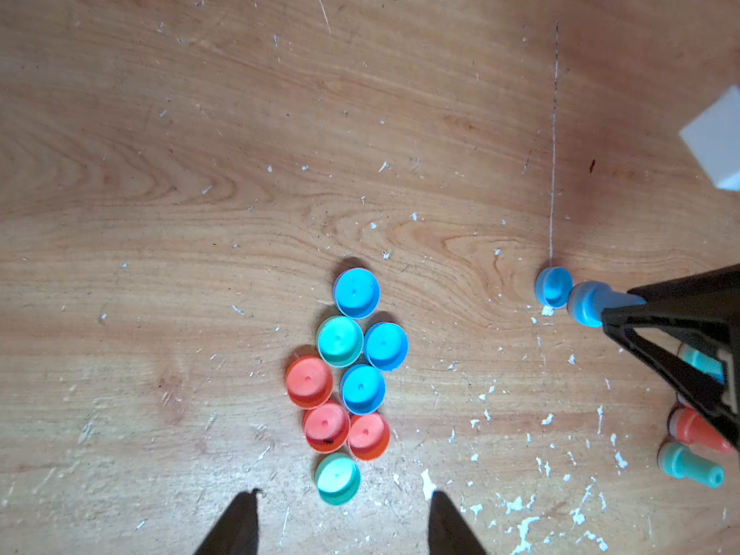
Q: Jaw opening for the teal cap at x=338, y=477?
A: 26 millimetres
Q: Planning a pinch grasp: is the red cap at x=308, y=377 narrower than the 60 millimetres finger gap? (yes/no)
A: Yes
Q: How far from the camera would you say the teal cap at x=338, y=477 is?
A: 217 millimetres
